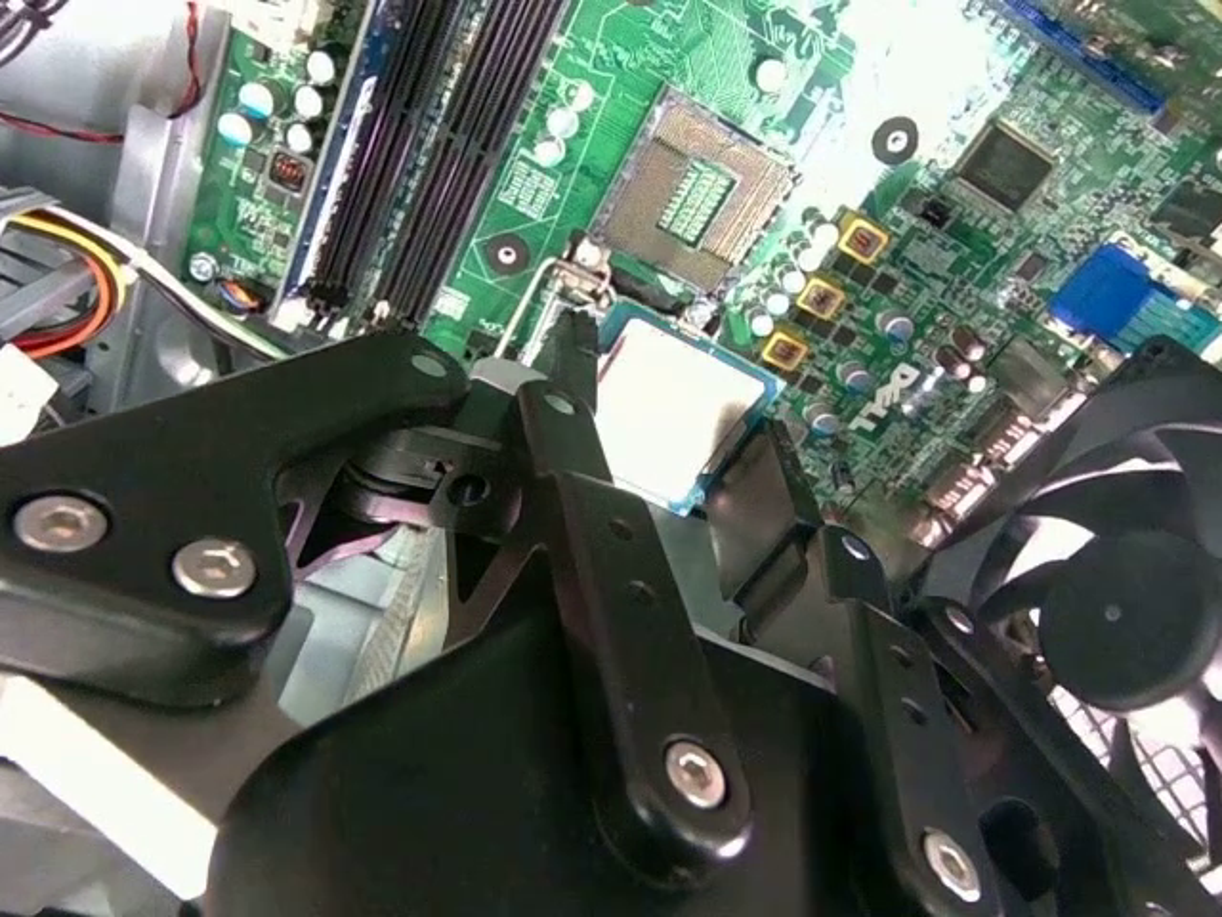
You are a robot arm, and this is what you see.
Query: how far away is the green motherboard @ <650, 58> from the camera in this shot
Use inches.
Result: 7.2 in.
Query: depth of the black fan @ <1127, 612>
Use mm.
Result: 148 mm.
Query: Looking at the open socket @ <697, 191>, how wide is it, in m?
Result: 0.041 m.
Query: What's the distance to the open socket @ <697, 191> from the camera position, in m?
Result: 0.199 m.
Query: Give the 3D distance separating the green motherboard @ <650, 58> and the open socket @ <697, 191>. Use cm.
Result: 3.4 cm.
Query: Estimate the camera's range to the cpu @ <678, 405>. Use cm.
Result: 15.0 cm.
